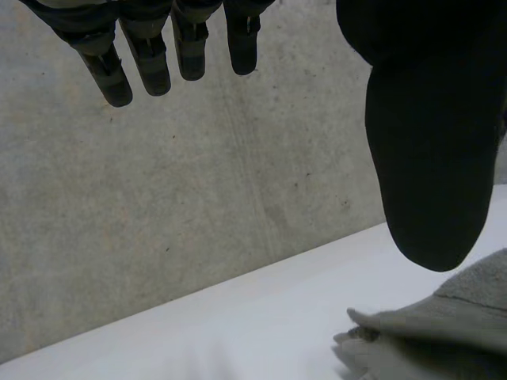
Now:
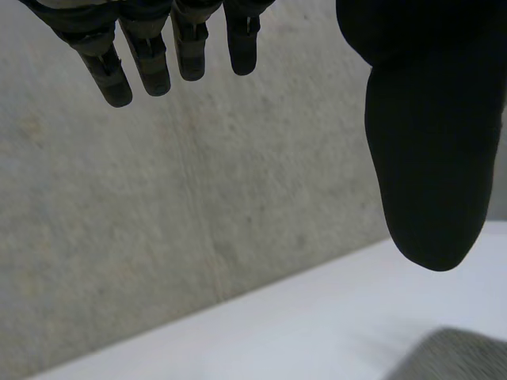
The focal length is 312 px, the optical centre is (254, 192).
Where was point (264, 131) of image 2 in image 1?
[308, 101]
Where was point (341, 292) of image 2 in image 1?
[390, 246]
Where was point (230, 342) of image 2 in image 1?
[290, 287]
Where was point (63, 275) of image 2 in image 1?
[135, 235]
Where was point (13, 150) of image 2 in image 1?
[90, 125]
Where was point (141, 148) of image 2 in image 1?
[196, 120]
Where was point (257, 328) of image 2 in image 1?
[313, 277]
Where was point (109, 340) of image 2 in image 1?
[176, 293]
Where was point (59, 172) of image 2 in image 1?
[127, 143]
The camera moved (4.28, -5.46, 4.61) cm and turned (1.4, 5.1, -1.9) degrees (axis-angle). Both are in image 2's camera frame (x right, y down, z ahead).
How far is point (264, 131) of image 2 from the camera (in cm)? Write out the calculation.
Match in image 1: (308, 101)
Lens distortion: small
With the camera's turn undone = (308, 101) rotated by (-1.4, -5.1, 1.9) degrees = (282, 112)
Shift in y = 112 - 131 = -19 px
Pixels from centre = 112 - 192 = -80 px
Depth = (focal length · move down - pixels from centre · move ahead) / shift = (312 · (-5.46) - (-80) · 4.61) / (-19) = (-1703.52 - (-368.8)) / (-19) = -1334.72 / (-19) = 70.2 cm
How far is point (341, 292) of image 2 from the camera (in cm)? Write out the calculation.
Match in image 1: (390, 246)
Lens distortion: small
With the camera's turn undone = (390, 246) rotated by (-1.4, -5.1, 1.9) degrees = (357, 256)
Shift in y = 256 - 292 = -36 px
Pixels from centre = 256 - 192 = 64 px
Depth = (focal length · move down - pixels from centre · move ahead) / shift = (312 · (-5.46) - 64 · 4.61) / (-36) = (-1703.52 - 295.04) / (-36) = -1998.56 / (-36) = 55.5 cm
